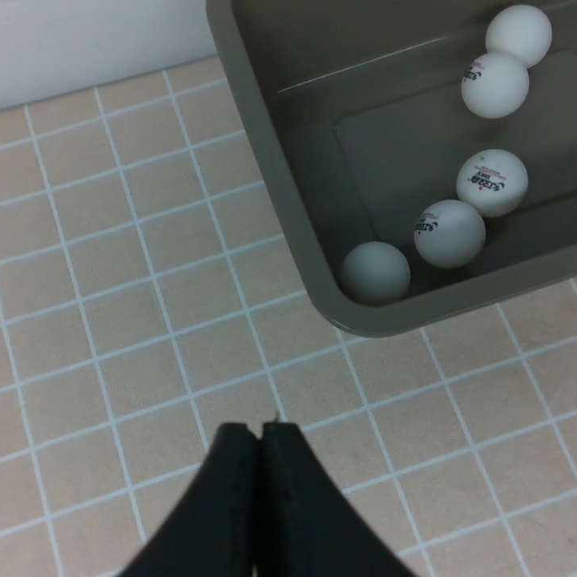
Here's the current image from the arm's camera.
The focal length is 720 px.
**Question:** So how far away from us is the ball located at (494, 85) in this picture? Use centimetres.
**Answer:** I'd estimate 43.9 cm.

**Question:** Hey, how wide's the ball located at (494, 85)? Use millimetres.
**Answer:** Approximately 39 mm.

